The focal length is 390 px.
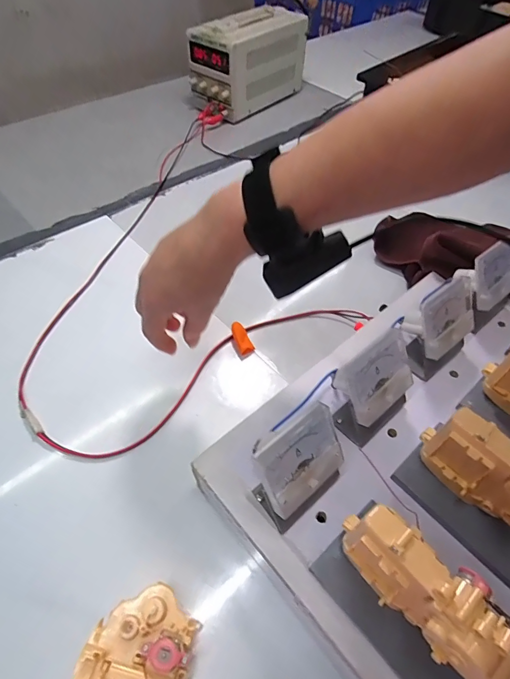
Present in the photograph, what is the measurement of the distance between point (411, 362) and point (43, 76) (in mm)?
2208

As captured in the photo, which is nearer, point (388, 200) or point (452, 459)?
point (388, 200)

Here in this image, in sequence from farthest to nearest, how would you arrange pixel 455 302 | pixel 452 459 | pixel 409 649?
pixel 455 302 > pixel 452 459 > pixel 409 649

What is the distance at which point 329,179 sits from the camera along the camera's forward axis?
0.234 m

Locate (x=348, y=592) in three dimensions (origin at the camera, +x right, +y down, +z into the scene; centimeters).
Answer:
(6.4, 17.3, 26.2)

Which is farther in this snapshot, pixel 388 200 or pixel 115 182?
pixel 115 182

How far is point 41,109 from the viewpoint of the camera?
187.4 cm

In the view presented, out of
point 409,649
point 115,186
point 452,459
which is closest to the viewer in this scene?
point 409,649

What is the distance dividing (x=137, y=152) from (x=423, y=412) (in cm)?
73.9

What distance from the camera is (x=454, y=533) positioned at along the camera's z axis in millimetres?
289

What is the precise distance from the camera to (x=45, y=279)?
1.890 ft

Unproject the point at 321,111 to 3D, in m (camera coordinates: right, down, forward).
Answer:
(0.164, -0.560, 0.945)

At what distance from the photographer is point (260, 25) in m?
0.796

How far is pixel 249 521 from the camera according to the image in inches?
11.45

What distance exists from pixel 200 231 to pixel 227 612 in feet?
0.975

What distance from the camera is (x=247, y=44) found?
76.1 centimetres

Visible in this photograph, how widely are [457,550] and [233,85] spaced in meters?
0.895

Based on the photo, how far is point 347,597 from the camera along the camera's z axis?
0.855 feet

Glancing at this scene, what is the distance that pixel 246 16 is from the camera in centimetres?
80.7

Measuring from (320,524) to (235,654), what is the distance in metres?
0.119

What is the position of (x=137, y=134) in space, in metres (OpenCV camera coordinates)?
(-0.246, -0.430, 0.806)

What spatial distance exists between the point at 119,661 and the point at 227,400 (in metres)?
0.236

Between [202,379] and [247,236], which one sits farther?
[202,379]
